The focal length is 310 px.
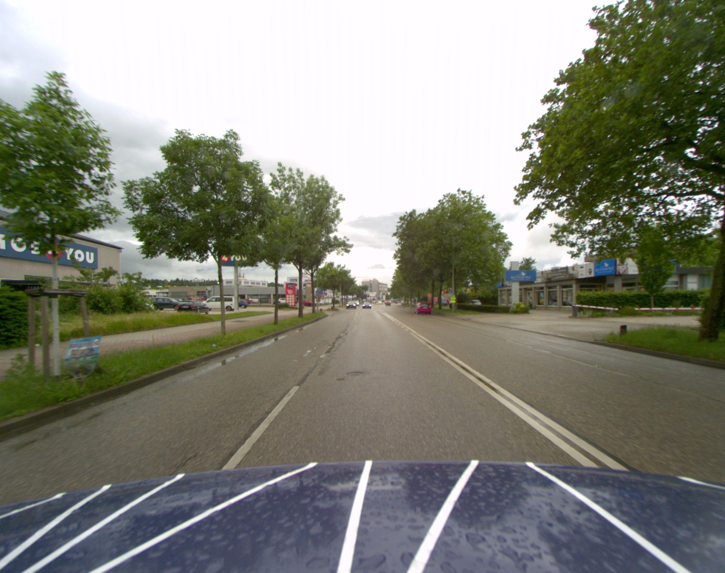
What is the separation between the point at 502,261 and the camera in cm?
3584

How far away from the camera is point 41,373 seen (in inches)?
201

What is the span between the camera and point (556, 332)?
16.0 meters

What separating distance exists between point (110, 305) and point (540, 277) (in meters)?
45.4

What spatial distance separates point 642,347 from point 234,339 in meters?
14.3

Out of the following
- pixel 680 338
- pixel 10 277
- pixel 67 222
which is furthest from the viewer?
pixel 10 277

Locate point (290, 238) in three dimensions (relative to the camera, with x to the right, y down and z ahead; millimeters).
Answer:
(-3865, -2582, 17315)

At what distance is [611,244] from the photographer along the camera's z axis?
13.3m

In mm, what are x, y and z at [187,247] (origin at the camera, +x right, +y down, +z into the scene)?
(-6771, -1491, 12413)

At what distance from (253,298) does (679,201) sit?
64.8 m

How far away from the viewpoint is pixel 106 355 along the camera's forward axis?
718cm

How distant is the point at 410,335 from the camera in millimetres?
14175

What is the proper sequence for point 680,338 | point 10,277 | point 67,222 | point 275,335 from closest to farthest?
1. point 67,222
2. point 680,338
3. point 275,335
4. point 10,277

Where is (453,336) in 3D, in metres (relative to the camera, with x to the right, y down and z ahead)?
(4.12, 2.27, 14.00)

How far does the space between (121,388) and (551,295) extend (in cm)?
4575

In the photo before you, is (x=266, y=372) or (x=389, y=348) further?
(x=389, y=348)

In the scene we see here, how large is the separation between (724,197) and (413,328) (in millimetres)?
12524

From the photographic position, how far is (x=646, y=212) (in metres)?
13.3

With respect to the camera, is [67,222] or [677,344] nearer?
[67,222]

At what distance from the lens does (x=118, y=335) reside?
1420cm

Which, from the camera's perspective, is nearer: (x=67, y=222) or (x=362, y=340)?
(x=67, y=222)

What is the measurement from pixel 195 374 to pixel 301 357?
9.41 ft

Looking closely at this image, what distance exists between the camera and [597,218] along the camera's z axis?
12.2 metres
